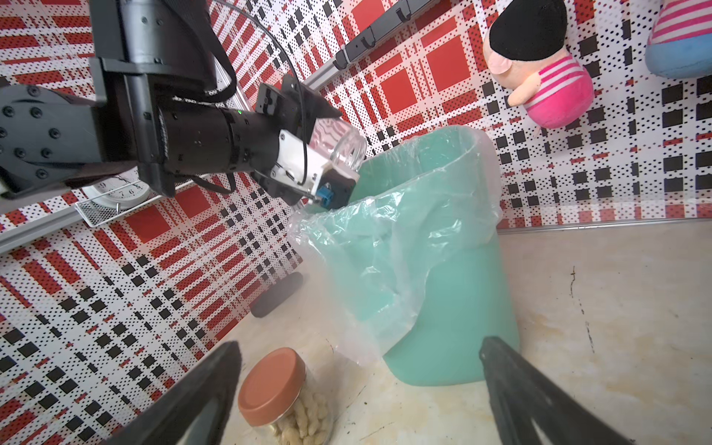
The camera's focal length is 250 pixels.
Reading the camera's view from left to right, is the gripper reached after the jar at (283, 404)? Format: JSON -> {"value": "yes"}
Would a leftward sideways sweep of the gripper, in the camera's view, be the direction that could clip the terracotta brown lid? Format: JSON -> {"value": "yes"}
